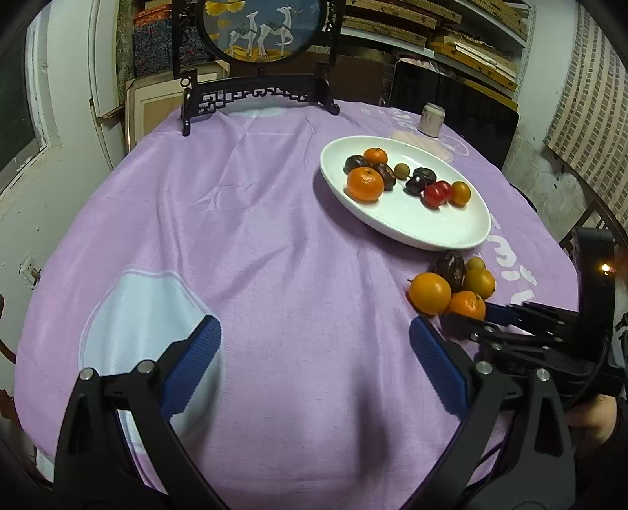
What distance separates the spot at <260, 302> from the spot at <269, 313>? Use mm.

12

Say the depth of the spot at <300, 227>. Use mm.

251

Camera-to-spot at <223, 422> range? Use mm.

120

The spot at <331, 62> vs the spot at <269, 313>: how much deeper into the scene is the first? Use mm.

314

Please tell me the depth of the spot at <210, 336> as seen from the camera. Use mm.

101

